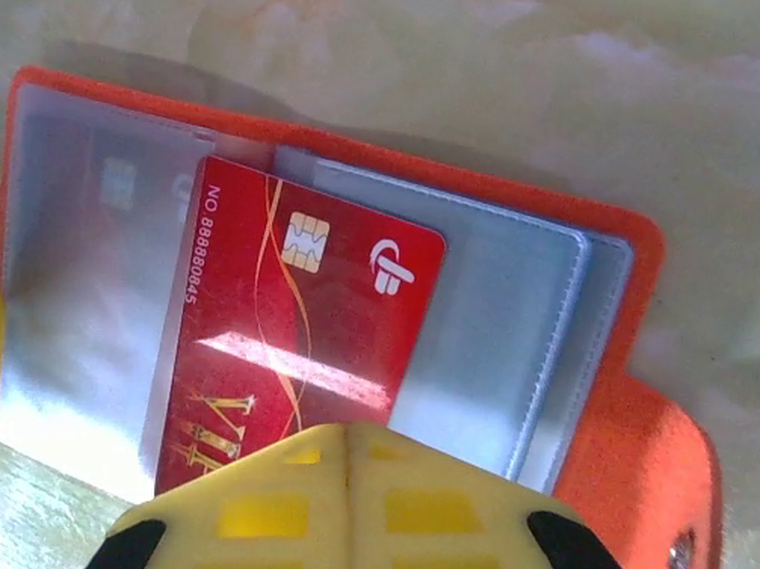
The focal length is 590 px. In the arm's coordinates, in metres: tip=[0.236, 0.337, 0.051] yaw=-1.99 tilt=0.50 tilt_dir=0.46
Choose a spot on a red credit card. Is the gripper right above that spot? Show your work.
Red credit card: at (308, 286)
Spot straight below the gripper: (403, 381)
Offset right in the image ≈ -0.020 m
Offset up in the image ≈ 0.020 m
Image right, in the arm's axes = (cos(yaw), sin(yaw)) = (cos(-1.99), sin(-1.99)) = (-0.407, -0.913)
Image up, in the arm's axes = (-sin(yaw), cos(yaw)) = (0.913, -0.407)
Move = offset right · image right + offset up · image up = -0.020 · (-0.407, -0.913) + 0.020 · (0.913, -0.407) = (0.026, 0.010) m
New position = tip + move = (0.236, 0.337) + (0.026, 0.010) = (0.262, 0.347) m
Length of the move = √(0.026² + 0.010²) = 0.028 m
Lined up (within 0.02 m)? 0.028 ≥ 0.02, so no
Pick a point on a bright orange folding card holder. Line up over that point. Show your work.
Bright orange folding card holder: at (641, 474)
Spot straight below the gripper: (403, 381)
Offset right in the image ≈ 0.045 m
Offset up in the image ≈ -0.015 m
Image right, in the arm's axes = (cos(yaw), sin(yaw)) = (cos(-1.99), sin(-1.99)) = (-0.407, -0.913)
Image up, in the arm's axes = (-sin(yaw), cos(yaw)) = (0.913, -0.407)
Move = offset right · image right + offset up · image up = 0.045 · (-0.407, -0.913) + (-0.015) · (0.913, -0.407) = (-0.032, -0.035) m
New position = tip + move = (0.236, 0.337) + (-0.032, -0.035) = (0.204, 0.302) m
Length of the move = √((-0.032)² + (-0.035)²) = 0.047 m
Already lined up (within 0.02 m)? 0.047 ≥ 0.02, so no
